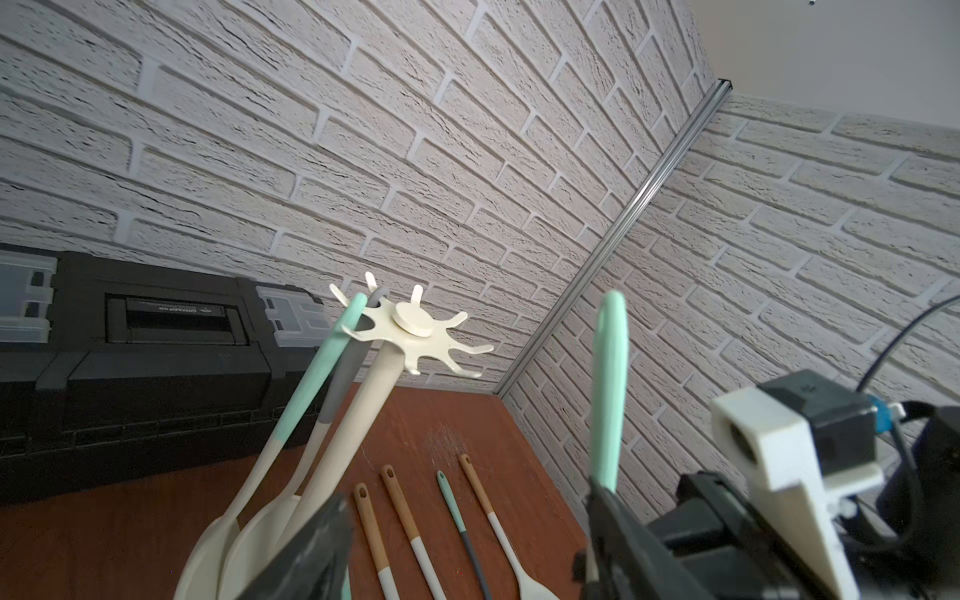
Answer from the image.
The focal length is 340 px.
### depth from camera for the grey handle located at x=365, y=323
roughly 20.1 cm

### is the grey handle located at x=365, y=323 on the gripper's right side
no

